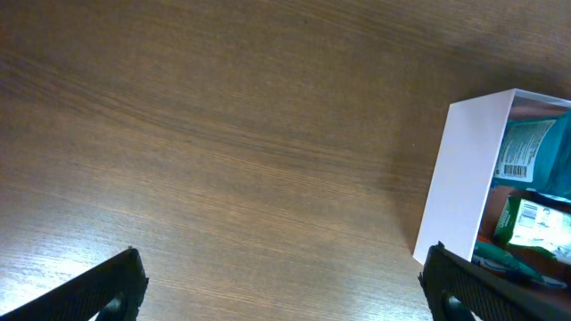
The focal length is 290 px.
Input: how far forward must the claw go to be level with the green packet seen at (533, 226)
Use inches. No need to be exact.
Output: About 7 inches
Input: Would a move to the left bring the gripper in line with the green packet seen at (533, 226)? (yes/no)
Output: No
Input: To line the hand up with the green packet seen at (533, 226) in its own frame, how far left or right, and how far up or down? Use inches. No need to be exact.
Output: 11 inches to the right, 5 inches down
